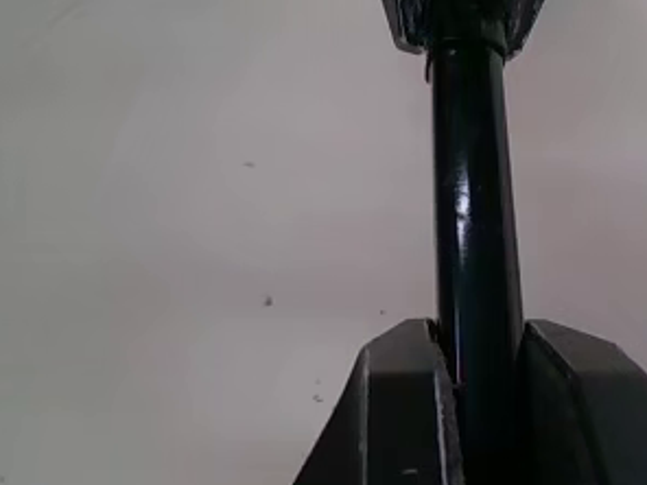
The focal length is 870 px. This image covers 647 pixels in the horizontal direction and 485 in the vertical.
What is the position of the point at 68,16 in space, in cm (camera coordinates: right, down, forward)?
(-5.6, -4.9, 19.5)

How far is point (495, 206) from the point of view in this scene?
0.315ft

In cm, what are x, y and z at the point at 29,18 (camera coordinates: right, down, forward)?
(-6.4, -4.8, 19.3)

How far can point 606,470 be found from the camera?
0.205 feet

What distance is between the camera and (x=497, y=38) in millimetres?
106

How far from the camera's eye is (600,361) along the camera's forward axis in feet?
0.247

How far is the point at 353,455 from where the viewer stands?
0.068 metres

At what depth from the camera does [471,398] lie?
0.085 m

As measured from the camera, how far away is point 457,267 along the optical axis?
0.093m

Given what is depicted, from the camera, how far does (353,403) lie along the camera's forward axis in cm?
7.4

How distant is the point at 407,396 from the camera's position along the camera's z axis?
0.073 meters
